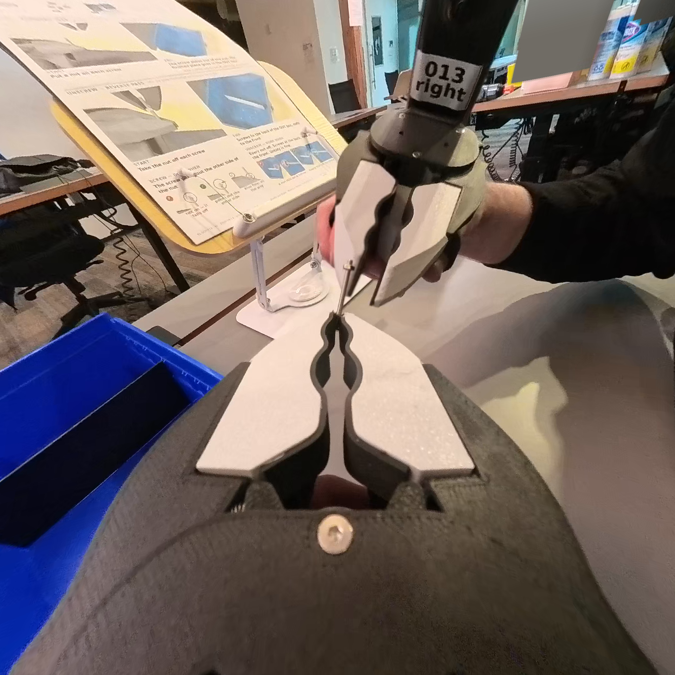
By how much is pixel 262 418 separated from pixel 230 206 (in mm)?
334

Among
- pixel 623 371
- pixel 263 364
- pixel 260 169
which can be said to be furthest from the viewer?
pixel 260 169

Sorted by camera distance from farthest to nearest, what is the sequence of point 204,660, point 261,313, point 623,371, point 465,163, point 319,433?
point 261,313 → point 623,371 → point 465,163 → point 319,433 → point 204,660

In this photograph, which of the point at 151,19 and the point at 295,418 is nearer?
the point at 295,418

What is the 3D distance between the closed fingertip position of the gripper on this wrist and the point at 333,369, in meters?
0.229

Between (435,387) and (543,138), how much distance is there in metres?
1.947

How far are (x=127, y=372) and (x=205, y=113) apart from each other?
0.367 m

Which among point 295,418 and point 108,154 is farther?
point 108,154

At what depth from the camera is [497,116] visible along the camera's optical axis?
57.42 inches

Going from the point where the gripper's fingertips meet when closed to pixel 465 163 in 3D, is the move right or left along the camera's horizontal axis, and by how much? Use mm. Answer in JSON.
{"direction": "right", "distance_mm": 80}

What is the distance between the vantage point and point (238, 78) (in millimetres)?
405

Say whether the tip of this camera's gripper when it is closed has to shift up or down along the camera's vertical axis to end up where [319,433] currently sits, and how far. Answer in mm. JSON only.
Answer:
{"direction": "down", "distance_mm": 34}

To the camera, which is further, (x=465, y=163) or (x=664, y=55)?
(x=664, y=55)

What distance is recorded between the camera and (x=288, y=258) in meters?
0.647

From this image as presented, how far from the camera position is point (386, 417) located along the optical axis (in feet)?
0.247

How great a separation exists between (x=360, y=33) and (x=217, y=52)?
14.943 feet

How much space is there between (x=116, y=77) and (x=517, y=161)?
11.461 feet

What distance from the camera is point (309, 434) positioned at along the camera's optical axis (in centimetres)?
7.1

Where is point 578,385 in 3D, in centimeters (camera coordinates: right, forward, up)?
(24.6, 28.9, -4.9)

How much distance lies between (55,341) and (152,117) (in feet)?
0.955

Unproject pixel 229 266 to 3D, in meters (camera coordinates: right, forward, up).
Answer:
(-0.258, 0.674, 0.169)

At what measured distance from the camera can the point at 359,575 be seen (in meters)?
0.044

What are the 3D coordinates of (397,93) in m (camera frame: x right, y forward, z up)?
(0.685, 3.216, 2.773)

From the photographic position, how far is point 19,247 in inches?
58.77

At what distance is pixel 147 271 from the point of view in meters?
2.681

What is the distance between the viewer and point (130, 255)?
3151mm

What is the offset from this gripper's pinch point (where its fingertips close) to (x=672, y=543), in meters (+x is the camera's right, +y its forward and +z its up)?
(0.226, 0.048, -0.149)
